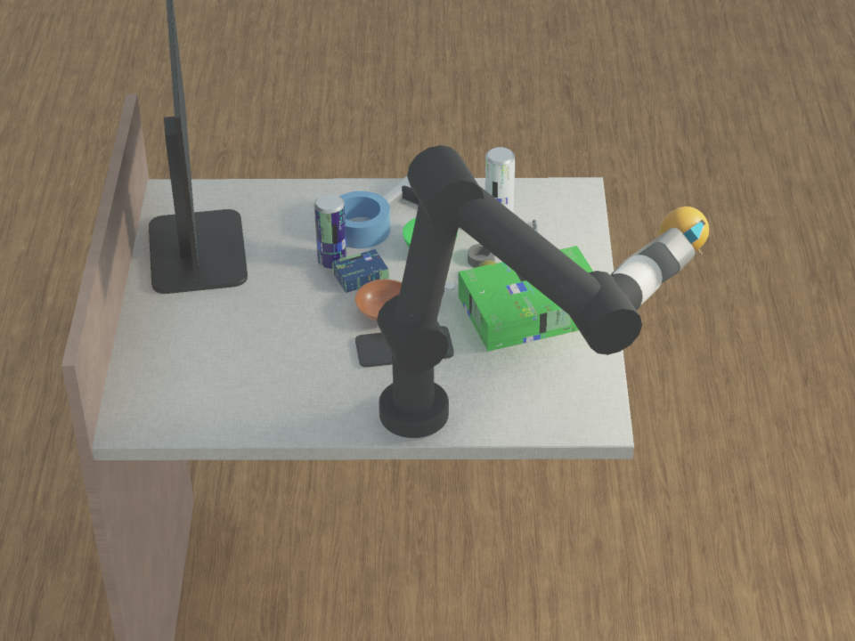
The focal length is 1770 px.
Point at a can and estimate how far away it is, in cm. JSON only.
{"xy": [500, 175], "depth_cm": 320.0}
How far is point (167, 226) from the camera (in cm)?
325.3
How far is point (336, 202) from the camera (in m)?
3.099
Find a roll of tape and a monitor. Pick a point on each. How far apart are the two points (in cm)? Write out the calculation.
Roll of tape: pixel (368, 209), depth ≈ 327.0 cm
Monitor: pixel (210, 225), depth ≈ 325.4 cm
Gap across the image ≈ 29.0 cm
Depth gap = 327.0 - 325.4 = 1.6 cm
Total distance = √(gap across the image² + depth gap²) = √(29.0² + 1.6²) = 29.0 cm
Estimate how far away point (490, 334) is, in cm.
297.7
